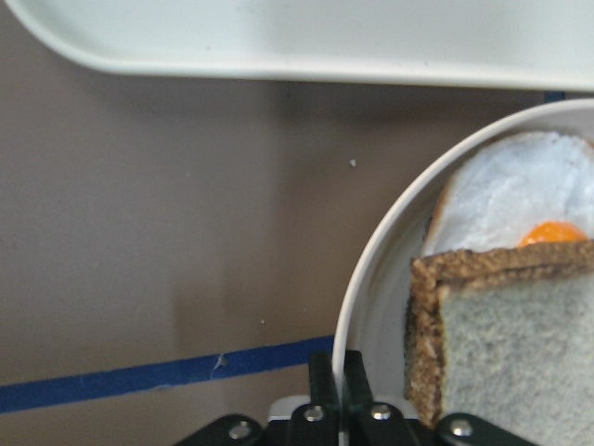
Prompt: How far would I have to move to get from the spot at x=492, y=254 to the spot at x=347, y=381 in a straight line? Report lengths in cm. Tell me briefly.
Response: Best guess: 7.1 centimetres.

Prompt: How far apart, point to point, are the spot at x=465, y=177 and the spot at x=366, y=37? Report lengths in cm. Answer in a sentence.
Response: They're about 6.7 centimetres apart.

Prompt: between the spot at x=465, y=177 and the spot at x=347, y=381 which is further from camera
Answer in a sentence.
Response: The spot at x=465, y=177 lies farther out.

Prompt: Report the depth value at the spot at x=492, y=254. Report lengths in cm. Answer in a sentence.
Response: I'd estimate 15.8 centimetres.

